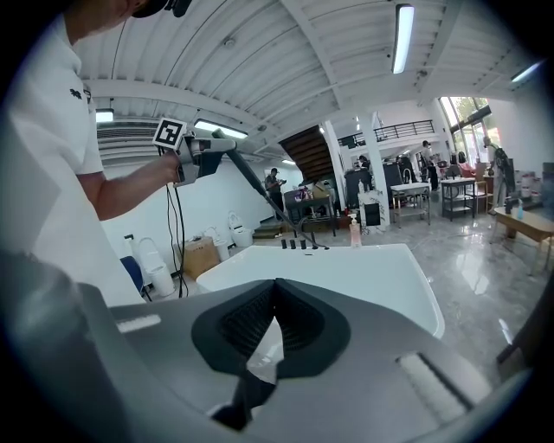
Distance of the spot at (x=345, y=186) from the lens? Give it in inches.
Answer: Around 125.6 in.
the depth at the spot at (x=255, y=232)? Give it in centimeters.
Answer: Around 407.5 cm.
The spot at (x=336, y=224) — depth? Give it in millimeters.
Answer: Around 2976 mm.
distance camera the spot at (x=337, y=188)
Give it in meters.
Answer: Around 3.583 m.
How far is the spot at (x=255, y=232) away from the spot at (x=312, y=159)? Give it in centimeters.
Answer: Around 307.1 cm.
